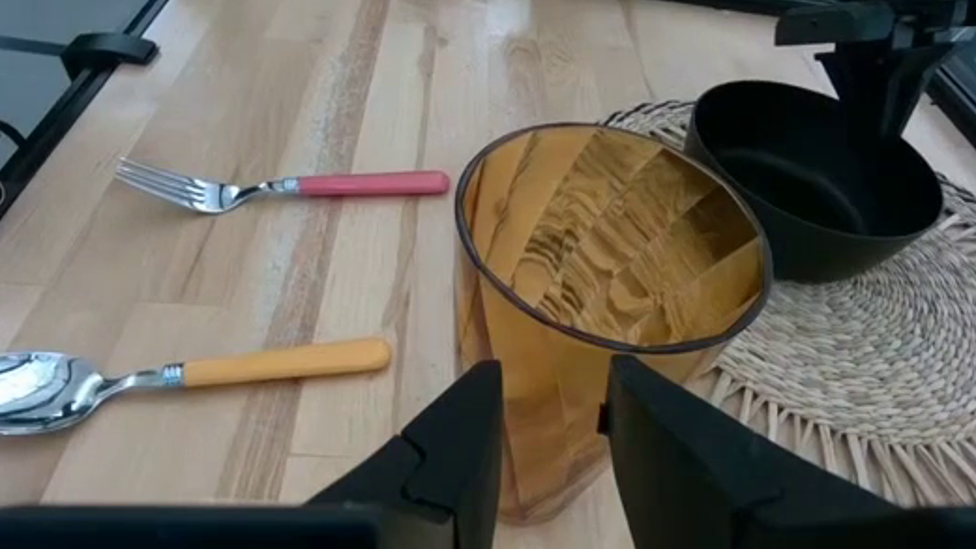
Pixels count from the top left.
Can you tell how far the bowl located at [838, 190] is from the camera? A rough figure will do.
17 inches.

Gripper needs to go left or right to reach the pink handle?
Left.

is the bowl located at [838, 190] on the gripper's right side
Yes.

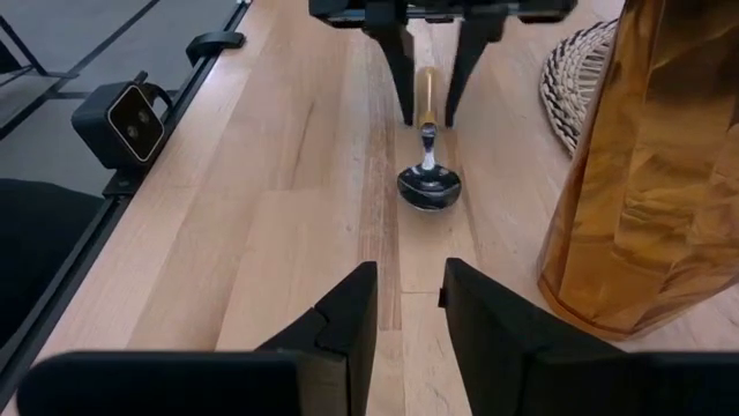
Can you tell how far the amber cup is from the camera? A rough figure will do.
6 inches.

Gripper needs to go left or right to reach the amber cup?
Right.

